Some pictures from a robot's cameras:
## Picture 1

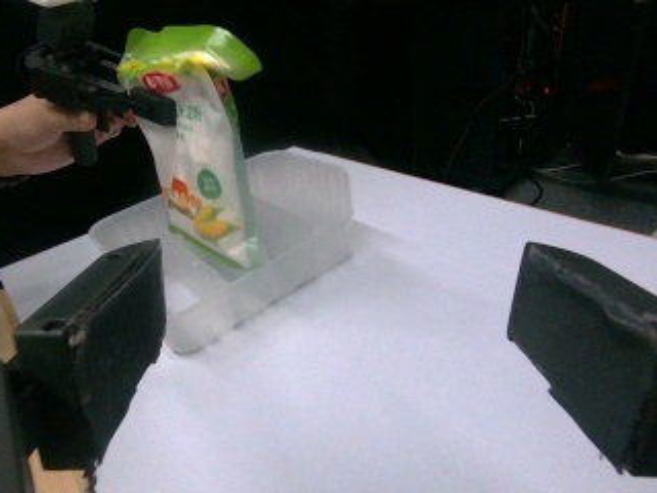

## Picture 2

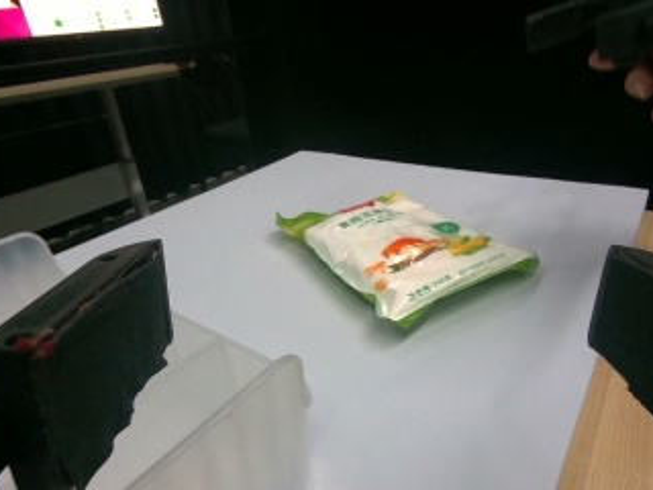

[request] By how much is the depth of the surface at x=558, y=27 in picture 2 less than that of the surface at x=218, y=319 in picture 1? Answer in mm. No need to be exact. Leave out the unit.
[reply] 69
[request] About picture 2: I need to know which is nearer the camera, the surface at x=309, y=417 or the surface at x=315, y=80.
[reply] surface at x=309, y=417
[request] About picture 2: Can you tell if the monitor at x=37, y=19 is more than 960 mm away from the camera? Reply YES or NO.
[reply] YES
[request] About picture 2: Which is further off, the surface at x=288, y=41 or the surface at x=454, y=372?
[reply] surface at x=288, y=41
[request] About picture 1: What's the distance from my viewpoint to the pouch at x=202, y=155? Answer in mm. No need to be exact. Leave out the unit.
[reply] 345
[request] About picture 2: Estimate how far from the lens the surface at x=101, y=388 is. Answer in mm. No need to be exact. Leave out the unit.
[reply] 69
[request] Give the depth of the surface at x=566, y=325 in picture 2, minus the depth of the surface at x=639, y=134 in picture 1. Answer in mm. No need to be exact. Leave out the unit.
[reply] -1671
